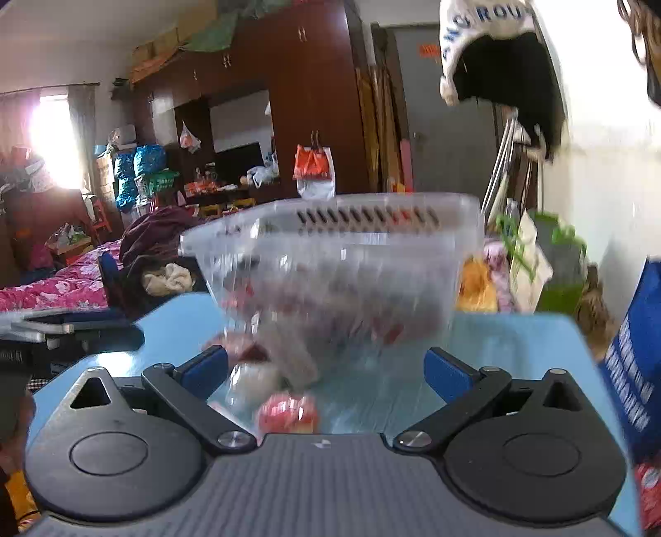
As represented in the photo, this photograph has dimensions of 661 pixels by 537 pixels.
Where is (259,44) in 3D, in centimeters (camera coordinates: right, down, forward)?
(-60.4, -206.2, 213.4)

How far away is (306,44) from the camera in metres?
2.026

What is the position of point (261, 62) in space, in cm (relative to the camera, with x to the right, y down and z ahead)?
(-58.3, -188.6, 220.6)

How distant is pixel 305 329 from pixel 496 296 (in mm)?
776

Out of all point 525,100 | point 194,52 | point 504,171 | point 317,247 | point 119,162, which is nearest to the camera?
point 317,247

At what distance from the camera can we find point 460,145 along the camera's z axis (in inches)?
89.38

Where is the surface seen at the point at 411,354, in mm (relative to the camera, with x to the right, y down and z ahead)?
(65, 61, 226)

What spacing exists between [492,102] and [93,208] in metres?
3.809

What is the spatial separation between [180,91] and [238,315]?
10.996ft

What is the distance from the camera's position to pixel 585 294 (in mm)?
687

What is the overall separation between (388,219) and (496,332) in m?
0.181

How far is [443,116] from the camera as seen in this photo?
2217mm

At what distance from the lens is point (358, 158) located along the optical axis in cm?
230.6

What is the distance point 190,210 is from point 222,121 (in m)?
1.090

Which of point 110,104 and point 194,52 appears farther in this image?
point 110,104

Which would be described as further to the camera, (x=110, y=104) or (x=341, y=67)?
(x=110, y=104)

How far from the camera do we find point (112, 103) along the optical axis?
9.170 ft

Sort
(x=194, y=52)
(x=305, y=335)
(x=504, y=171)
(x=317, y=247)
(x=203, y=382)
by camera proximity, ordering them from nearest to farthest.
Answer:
(x=203, y=382) → (x=317, y=247) → (x=305, y=335) → (x=504, y=171) → (x=194, y=52)

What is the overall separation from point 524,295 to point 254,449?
81.1 centimetres

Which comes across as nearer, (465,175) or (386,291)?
(386,291)

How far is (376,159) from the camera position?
2447 mm

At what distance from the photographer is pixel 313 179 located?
243.5cm

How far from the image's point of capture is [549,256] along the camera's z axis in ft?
1.921
